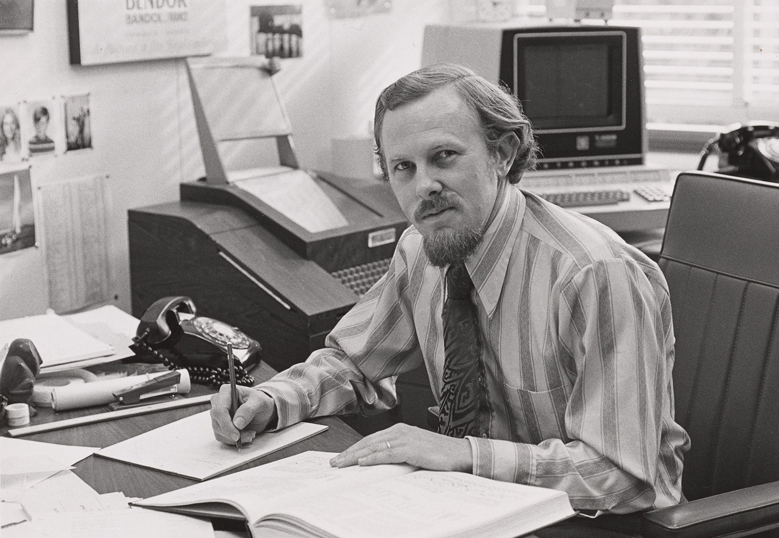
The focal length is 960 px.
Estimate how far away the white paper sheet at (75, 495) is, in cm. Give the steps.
Edge pixels: (22, 505), (123, 494)
Physical span across the view ≈ 11.7 cm
Span in pixels = √((123 - 22)² + (505 - 494)²) = 102 px
Depth = focal length · physical span / span in pixels = 960 · 11.7 / 102 = 110.1 cm
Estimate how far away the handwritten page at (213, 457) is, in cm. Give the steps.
Edge pixels: (97, 453), (326, 427)
Physical span across the view ≈ 30.2 cm
Span in pixels = √((326 - 97)² + (453 - 427)²) = 230 px
Depth = focal length · physical span / span in pixels = 960 · 30.2 / 230 = 126.1 cm
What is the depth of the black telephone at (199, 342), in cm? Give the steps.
Edge pixels: (137, 327), (254, 382)
Physical span across the view ≈ 21.3 cm
Span in pixels = √((254 - 137)² + (382 - 327)²) = 129 px
Depth = focal length · physical span / span in pixels = 960 · 21.3 / 129 = 158.5 cm
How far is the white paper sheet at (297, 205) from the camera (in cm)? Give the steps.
Edge pixels: (234, 182), (347, 224)
Physical span across the view ≈ 28.3 cm
Span in pixels = √((347 - 234)² + (224 - 182)²) = 121 px
Depth = focal length · physical span / span in pixels = 960 · 28.3 / 121 = 224.5 cm
